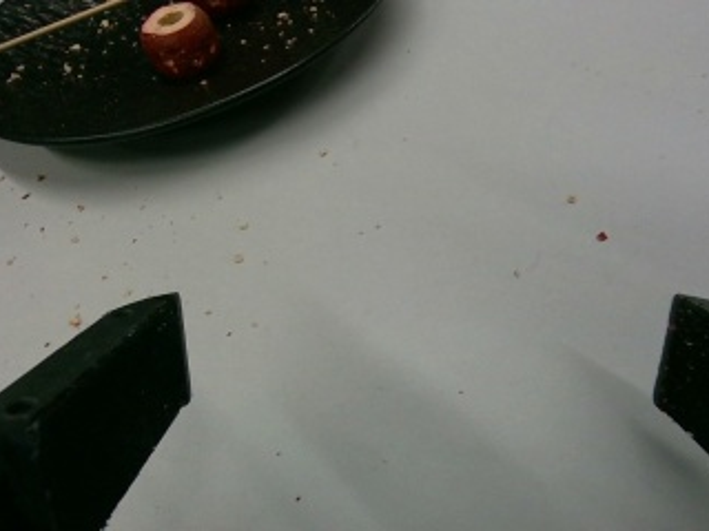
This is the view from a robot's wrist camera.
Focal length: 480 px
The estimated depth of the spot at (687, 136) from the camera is 14.4 centimetres.
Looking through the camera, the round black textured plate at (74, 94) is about 20.9 centimetres away.
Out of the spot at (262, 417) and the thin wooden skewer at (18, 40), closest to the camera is the spot at (262, 417).
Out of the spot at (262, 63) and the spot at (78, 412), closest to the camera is the spot at (78, 412).
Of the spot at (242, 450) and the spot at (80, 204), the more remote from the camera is the spot at (80, 204).
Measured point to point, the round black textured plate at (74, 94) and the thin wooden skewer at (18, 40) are 6.0 centimetres apart.
